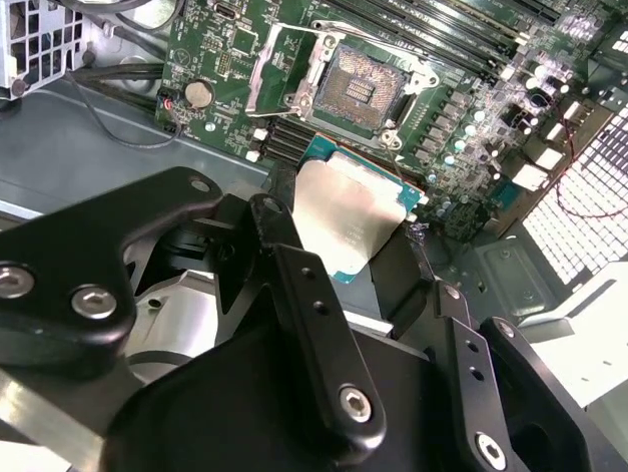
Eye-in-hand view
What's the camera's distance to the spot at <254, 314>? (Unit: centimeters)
about 9.2 cm
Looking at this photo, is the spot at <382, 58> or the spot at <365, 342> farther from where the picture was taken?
the spot at <382, 58>
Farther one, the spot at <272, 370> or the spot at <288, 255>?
the spot at <288, 255>
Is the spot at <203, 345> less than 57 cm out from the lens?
yes
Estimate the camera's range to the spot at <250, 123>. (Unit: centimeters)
about 32.1 cm
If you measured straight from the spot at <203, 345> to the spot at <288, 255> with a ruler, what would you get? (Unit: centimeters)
about 34.4 cm
